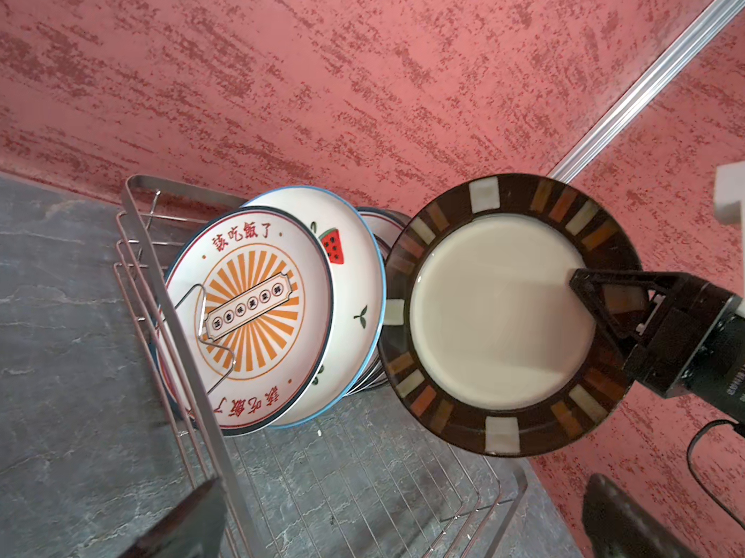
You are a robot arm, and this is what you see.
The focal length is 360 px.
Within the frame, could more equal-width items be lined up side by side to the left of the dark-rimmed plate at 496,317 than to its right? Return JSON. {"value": "yes"}
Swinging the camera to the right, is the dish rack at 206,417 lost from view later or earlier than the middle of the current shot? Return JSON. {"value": "earlier"}
